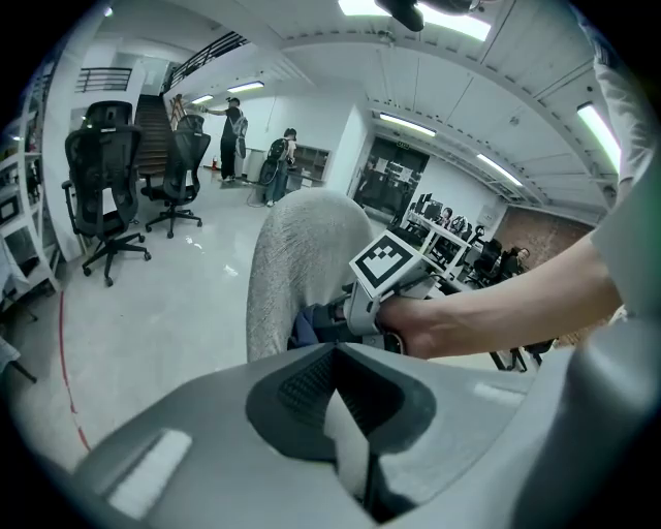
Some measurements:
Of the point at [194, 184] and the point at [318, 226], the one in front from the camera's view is the point at [318, 226].
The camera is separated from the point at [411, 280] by 162 millimetres.
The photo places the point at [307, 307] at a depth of 246 millimetres.
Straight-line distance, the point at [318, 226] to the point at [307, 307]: 127 millimetres.
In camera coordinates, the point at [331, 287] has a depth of 316 millimetres.
